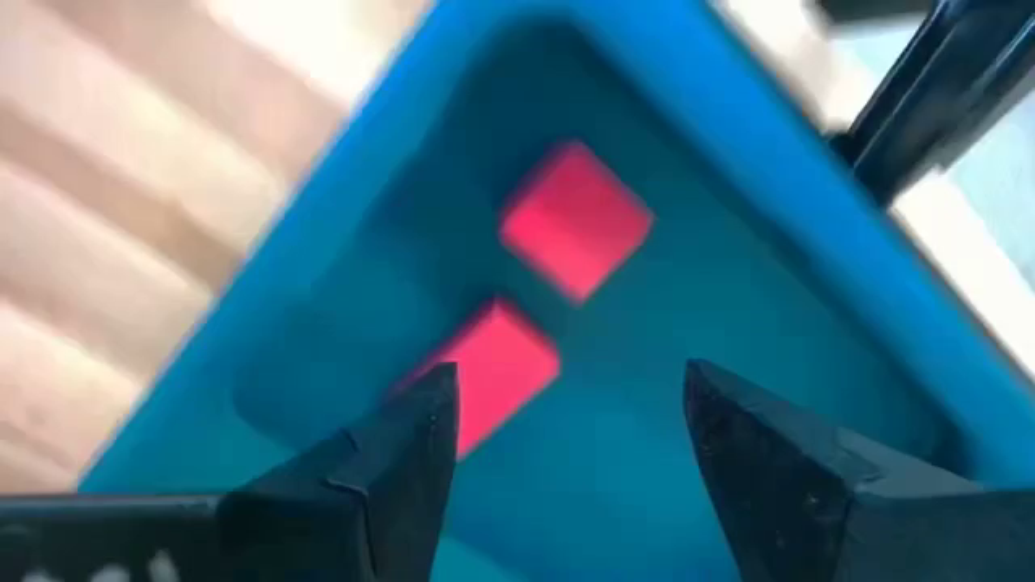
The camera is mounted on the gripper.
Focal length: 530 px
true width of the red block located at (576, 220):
3 centimetres
